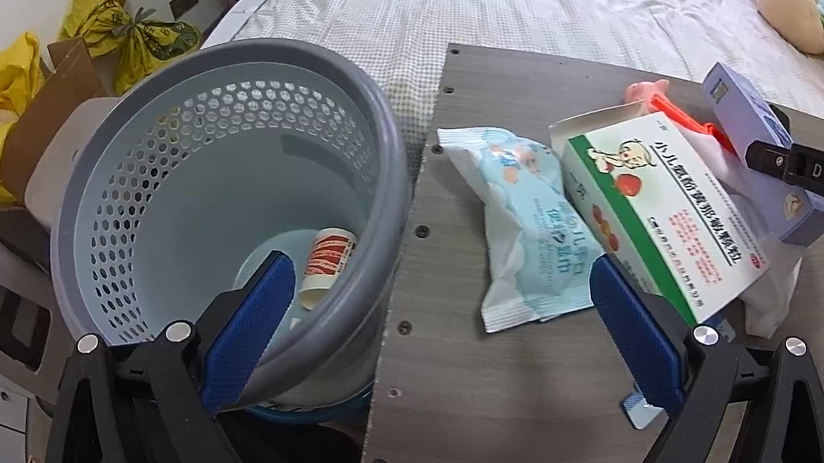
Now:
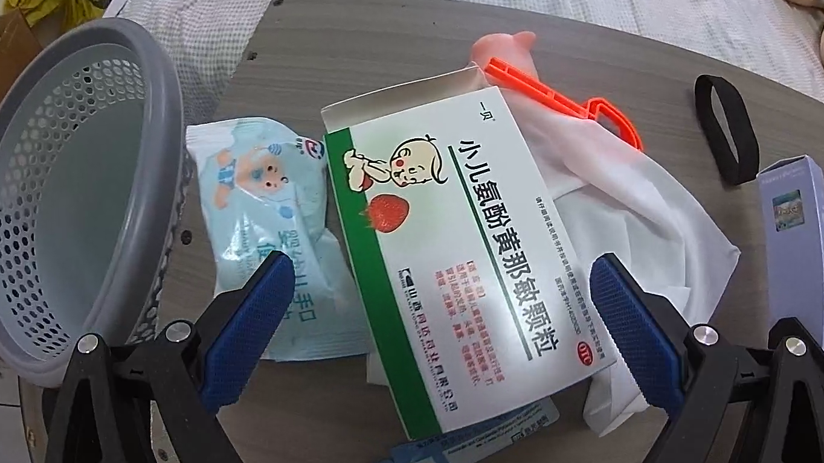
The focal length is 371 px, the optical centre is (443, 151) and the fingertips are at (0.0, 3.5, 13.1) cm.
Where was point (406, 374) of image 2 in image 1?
[669, 283]
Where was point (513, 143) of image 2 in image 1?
[683, 144]
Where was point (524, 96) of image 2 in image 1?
[672, 120]
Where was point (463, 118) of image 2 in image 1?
[651, 129]
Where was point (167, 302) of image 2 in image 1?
[403, 293]
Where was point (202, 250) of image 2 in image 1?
[444, 242]
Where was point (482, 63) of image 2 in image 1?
[646, 98]
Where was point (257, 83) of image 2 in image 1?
[460, 110]
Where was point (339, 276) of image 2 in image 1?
[596, 234]
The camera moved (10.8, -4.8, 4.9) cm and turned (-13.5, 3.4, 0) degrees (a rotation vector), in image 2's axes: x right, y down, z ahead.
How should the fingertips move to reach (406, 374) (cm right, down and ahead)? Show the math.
Match in image 1: (669, 283)
Lens distortion: too large to triangulate
Depth ≈ 10.8 cm
Right of the camera ≈ -1.2 cm
Down from the camera ≈ 7.5 cm
Offset = (right, down, depth) − fingertips = (-1.2, 7.5, 10.8) − (0.0, 3.5, 13.1) = (-1.2, 4.0, -2.3) cm
Between the fingers? no
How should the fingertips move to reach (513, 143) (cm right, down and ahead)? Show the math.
Match in image 1: (683, 144)
Lens distortion: too large to triangulate
Depth ≈ 14.7 cm
Right of the camera = (x − centre x) × depth / focal length = (513 − 443) × 14.7 / 371 = 2.8 cm
Down from the camera = (y − centre y) × depth / focal length = (143 − 151) × 14.7 / 371 = -0.3 cm
Offset = (right, down, depth) − fingertips = (2.8, -0.3, 14.7) − (0.0, 3.5, 13.1) = (2.8, -3.8, 1.6) cm
Between the fingers? no
